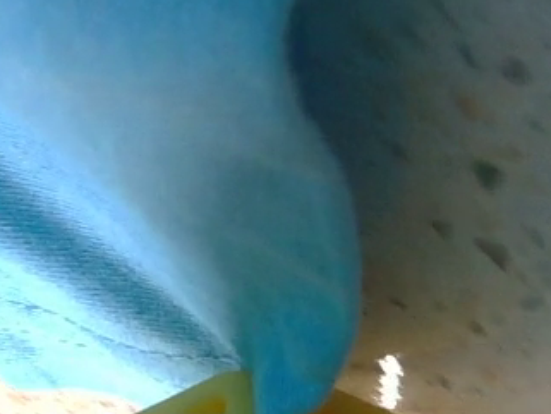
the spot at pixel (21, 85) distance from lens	2.8 inches
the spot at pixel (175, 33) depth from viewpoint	2.3 inches
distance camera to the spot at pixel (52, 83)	2.7 inches
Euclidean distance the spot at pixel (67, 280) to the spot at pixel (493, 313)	2.2 inches
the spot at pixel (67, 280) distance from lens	3.7 inches
